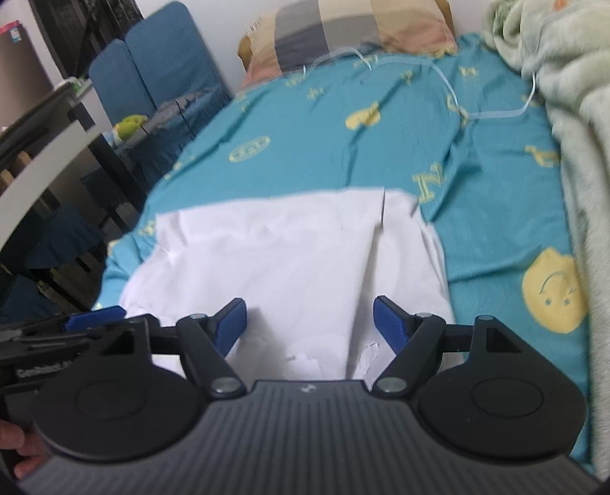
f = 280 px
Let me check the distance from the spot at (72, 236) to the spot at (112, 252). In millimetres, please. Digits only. 943
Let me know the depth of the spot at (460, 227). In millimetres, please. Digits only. 229
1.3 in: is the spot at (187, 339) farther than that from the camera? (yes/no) yes
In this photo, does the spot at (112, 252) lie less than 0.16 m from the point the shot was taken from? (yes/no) no
